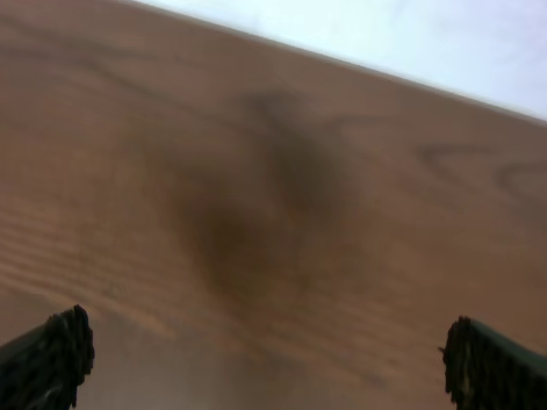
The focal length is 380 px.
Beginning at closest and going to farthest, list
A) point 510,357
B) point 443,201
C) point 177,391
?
point 510,357 → point 177,391 → point 443,201

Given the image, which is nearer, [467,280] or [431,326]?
[431,326]

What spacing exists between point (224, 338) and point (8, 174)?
248mm

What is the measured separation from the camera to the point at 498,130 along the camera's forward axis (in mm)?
458

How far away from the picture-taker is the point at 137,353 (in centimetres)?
29.9

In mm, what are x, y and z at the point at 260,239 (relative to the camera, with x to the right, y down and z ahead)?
(-12, 33, 355)

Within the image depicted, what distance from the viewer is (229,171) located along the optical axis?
378 millimetres

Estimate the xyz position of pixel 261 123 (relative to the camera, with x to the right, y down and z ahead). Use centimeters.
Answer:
(-1.3, -8.8, 40.7)

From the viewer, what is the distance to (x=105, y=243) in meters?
0.331

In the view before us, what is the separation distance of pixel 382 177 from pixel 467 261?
0.393ft

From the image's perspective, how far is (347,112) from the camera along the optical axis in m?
0.432

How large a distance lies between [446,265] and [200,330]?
0.244 meters

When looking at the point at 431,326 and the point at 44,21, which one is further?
the point at 44,21

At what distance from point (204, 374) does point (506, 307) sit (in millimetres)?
292

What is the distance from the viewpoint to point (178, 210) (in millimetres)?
353

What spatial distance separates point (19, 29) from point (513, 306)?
1.945ft

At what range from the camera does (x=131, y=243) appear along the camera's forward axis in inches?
13.16

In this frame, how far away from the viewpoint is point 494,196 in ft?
1.368

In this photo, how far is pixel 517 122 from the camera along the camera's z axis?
1.539 feet

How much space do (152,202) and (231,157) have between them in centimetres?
9.0

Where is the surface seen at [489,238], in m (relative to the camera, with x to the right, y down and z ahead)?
(0.226, 0.035, 0.395)

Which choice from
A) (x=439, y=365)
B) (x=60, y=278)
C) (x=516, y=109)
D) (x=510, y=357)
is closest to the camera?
(x=510, y=357)

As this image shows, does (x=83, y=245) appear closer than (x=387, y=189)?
Yes
